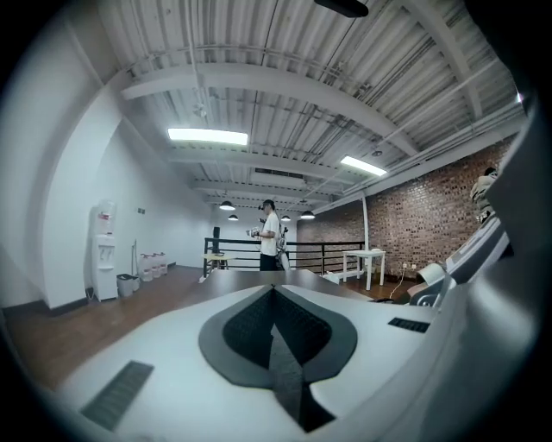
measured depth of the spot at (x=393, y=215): 2.86 m
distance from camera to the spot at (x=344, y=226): 4.70 m
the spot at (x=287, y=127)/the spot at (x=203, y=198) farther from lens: The spot at (x=203, y=198)
